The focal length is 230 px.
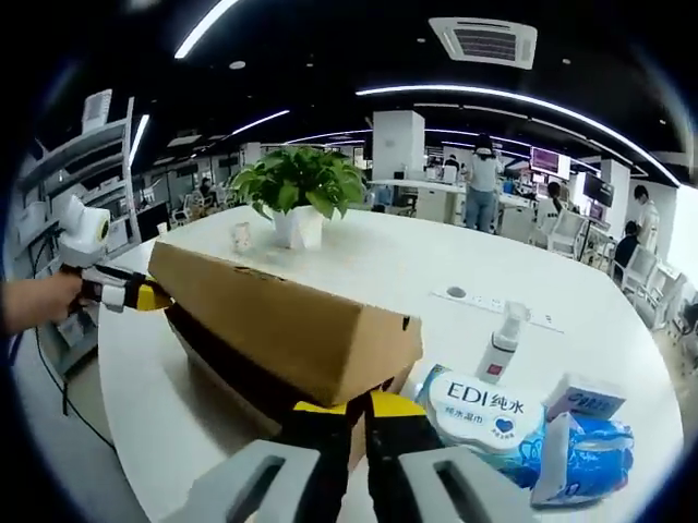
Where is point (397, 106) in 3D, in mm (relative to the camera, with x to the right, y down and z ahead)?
(922, -4181, 4241)

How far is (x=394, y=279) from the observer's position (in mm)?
490

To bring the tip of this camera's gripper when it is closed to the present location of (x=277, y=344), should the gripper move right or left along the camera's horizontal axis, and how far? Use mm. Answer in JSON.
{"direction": "left", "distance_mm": 44}

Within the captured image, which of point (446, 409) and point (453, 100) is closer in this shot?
point (446, 409)

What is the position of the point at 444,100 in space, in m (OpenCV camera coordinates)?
(1.867, -3.956, 3.599)

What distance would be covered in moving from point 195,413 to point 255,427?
8.6 cm

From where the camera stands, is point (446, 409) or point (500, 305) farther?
point (500, 305)

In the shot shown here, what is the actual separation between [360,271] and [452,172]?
17.266 feet

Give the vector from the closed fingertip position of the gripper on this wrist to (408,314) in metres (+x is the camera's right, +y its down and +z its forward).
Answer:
(0.073, 0.000, 0.253)

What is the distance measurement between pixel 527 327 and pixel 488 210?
2.488 meters

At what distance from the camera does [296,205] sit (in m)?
0.569

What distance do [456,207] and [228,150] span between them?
254.41 inches

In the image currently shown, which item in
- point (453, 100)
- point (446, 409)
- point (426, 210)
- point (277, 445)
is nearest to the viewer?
point (277, 445)

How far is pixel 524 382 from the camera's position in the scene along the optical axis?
0.755 feet

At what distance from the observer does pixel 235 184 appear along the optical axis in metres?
0.538

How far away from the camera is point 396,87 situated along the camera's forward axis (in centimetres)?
291.1

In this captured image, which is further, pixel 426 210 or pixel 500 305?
pixel 426 210

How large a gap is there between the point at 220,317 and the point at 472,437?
188 millimetres

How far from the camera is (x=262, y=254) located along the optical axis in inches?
24.85

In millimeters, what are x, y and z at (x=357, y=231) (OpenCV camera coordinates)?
(-5, -181, 813)

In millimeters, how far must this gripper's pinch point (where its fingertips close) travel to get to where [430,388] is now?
84

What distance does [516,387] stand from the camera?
227mm

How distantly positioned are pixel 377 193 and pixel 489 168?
2.266m

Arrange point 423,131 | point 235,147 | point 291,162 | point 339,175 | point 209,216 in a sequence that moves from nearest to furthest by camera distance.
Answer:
point 291,162 < point 339,175 < point 209,216 < point 423,131 < point 235,147

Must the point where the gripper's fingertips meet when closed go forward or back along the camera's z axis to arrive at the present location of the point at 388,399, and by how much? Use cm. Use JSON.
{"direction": "back", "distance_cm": 3.1}

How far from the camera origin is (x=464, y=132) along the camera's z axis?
477.0 centimetres

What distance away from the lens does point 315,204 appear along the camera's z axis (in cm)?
53.2
